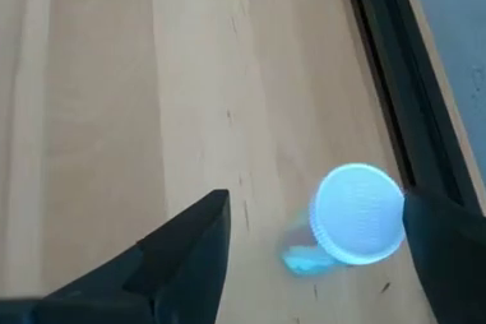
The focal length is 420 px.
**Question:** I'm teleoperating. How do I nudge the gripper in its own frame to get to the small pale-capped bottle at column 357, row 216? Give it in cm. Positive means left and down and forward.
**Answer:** [-0.8, +0.1, +0.0]

